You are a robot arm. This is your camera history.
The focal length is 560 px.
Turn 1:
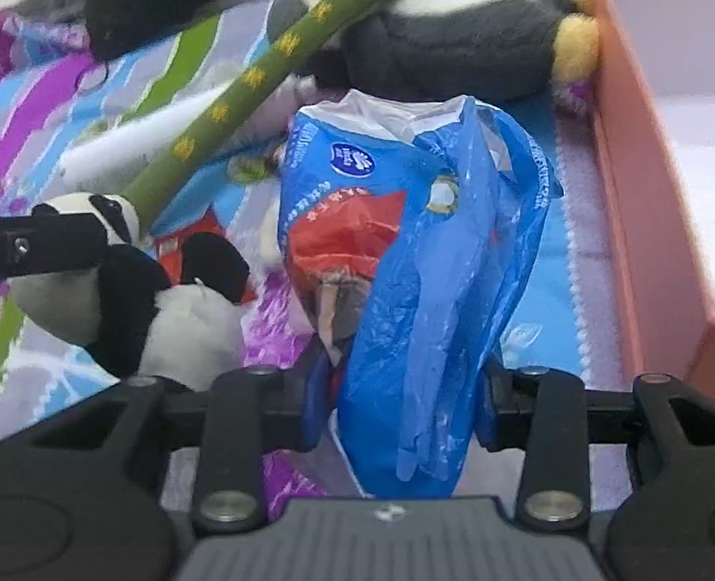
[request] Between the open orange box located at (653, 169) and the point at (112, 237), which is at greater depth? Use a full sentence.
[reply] Comparing the point at (112, 237) and the open orange box located at (653, 169), the more distant object is the open orange box located at (653, 169).
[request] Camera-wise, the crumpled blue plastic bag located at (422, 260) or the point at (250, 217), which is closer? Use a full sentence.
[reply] Comparing the crumpled blue plastic bag located at (422, 260) with the point at (250, 217), the nearer to the camera is the crumpled blue plastic bag located at (422, 260).
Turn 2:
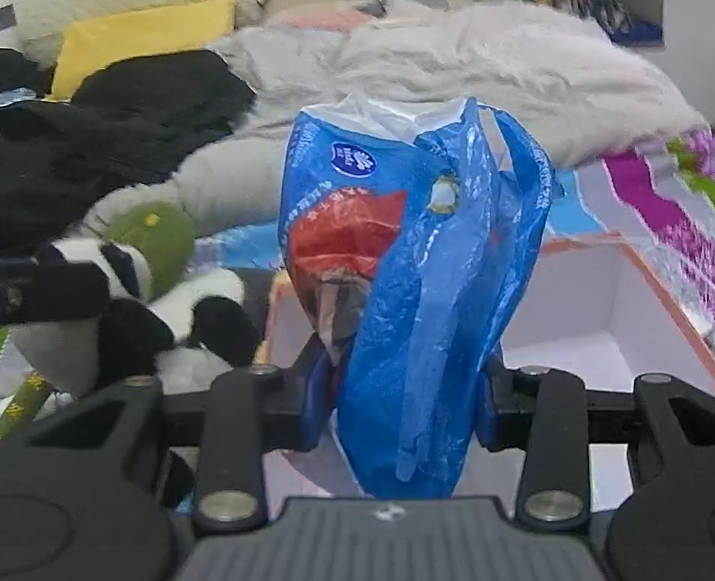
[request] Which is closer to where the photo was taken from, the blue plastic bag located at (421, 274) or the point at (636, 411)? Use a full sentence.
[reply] Of the blue plastic bag located at (421, 274) and the point at (636, 411), the camera is closer to the point at (636, 411).
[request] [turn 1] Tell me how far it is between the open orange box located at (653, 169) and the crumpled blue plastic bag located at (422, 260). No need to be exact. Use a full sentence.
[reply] In the real scene, the open orange box located at (653, 169) and the crumpled blue plastic bag located at (422, 260) are separated by 150 mm, point to point.
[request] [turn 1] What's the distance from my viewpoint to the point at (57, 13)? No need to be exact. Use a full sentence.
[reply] The point at (57, 13) is at a depth of 787 mm.
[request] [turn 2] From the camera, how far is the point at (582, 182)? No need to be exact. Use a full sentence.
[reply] Along the camera's viewing axis, the point at (582, 182) is 709 mm out.
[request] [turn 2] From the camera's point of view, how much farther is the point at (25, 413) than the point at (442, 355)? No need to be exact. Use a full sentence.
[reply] The depth of the point at (25, 413) exceeds that of the point at (442, 355) by 322 mm.
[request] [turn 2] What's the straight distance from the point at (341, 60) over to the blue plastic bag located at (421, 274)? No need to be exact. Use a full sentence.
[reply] The straight-line distance between the point at (341, 60) and the blue plastic bag located at (421, 274) is 1058 mm.
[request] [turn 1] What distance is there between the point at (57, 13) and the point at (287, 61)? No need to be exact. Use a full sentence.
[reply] As the crow flies, the point at (57, 13) to the point at (287, 61) is 688 mm.
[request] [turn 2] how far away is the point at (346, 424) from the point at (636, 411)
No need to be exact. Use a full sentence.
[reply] The real-world distance between the point at (636, 411) and the point at (346, 424) is approximately 68 mm.
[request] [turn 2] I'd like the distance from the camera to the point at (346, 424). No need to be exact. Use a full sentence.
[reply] The point at (346, 424) has a depth from the camera of 133 mm.
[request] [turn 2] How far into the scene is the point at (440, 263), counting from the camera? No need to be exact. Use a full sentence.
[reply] The scene depth at the point at (440, 263) is 135 mm.
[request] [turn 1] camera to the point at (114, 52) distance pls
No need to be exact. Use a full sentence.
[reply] The point at (114, 52) has a depth from the camera of 646 mm.
